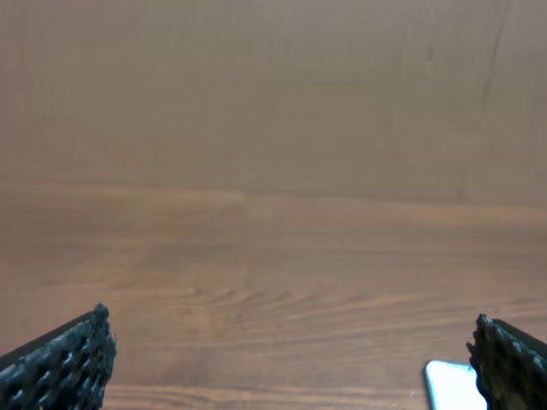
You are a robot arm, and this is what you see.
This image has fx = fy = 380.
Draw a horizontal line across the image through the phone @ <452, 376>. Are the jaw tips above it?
Yes.
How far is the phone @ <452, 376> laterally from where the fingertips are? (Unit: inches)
Right: 5.2 inches.
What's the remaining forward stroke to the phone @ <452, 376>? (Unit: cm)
About 15.4 centimeters.
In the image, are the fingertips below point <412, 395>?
No.
